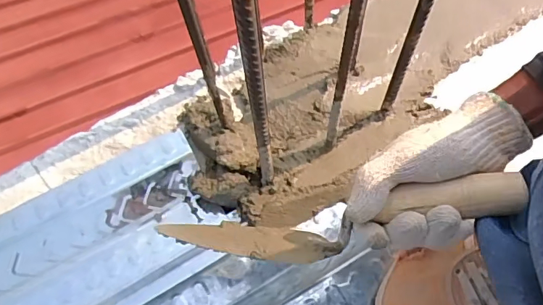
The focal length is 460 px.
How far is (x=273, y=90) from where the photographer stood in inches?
24.55

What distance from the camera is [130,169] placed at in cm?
54.6

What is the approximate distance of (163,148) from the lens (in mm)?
555

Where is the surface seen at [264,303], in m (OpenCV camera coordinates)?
(-0.008, 0.160, 0.483)

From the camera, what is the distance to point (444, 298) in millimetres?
412

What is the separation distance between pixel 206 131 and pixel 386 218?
0.272m

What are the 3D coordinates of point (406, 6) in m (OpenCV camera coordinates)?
(0.199, -0.215, 0.674)

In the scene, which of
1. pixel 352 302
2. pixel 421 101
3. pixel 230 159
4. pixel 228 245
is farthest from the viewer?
pixel 421 101

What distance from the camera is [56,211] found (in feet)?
1.726

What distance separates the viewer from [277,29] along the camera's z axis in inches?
25.94

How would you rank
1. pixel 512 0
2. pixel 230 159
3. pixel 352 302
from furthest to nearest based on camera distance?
pixel 512 0, pixel 230 159, pixel 352 302

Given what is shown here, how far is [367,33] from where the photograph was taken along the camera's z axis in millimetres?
649

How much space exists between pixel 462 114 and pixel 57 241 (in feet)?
1.462

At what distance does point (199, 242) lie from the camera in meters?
0.400

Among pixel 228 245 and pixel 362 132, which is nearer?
pixel 228 245

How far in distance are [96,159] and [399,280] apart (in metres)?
0.405

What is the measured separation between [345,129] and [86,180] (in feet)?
1.045

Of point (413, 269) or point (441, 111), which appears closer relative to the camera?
point (413, 269)

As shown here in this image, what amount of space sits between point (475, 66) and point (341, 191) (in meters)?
0.273

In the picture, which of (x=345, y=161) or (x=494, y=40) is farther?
(x=494, y=40)

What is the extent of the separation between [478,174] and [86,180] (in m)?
0.421

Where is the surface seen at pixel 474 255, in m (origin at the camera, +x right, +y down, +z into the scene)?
(0.187, 0.095, 0.416)

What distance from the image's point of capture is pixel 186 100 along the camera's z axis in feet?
2.069
